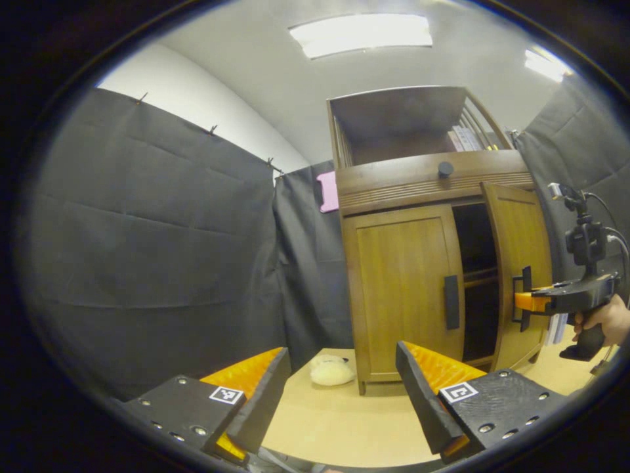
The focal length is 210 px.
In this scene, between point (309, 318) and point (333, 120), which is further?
point (309, 318)

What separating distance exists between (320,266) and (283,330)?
0.575 m

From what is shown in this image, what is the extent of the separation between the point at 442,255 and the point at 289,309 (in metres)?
1.148

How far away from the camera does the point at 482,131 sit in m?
0.568

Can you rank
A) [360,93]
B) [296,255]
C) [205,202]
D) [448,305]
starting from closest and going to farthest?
[448,305] → [360,93] → [205,202] → [296,255]

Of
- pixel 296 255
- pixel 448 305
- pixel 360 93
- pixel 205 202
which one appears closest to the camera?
pixel 448 305

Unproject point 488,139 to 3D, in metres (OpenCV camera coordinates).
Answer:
(0.693, -0.463, 0.548)

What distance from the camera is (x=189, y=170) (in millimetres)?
967

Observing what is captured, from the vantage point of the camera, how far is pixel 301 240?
1493mm

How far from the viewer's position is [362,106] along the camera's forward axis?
77.2 cm

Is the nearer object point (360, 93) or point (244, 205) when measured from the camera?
point (360, 93)

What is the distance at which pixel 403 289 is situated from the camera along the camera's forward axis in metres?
0.505

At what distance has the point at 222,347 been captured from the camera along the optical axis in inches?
34.18

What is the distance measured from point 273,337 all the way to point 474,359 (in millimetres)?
1155

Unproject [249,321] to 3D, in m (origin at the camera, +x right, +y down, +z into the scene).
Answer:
(-0.391, 0.555, 1.093)

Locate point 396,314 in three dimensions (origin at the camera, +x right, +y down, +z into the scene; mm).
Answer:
(217, 240, 501)

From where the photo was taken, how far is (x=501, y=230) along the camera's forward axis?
293mm

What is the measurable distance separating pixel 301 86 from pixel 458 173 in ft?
7.582

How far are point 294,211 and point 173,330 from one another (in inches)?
47.73

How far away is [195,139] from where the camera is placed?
3.313 ft

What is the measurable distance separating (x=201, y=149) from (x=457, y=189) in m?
1.326

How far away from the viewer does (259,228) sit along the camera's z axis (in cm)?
143.0

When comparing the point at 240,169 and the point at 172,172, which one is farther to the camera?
the point at 240,169
